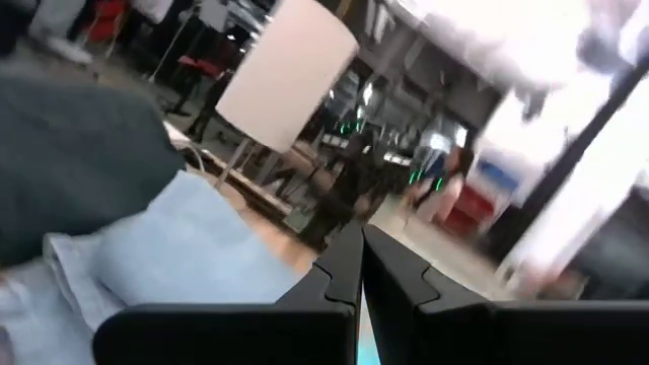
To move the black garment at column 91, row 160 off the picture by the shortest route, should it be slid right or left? left
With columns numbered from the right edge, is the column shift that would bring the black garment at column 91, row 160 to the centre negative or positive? negative
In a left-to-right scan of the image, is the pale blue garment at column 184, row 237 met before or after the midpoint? before
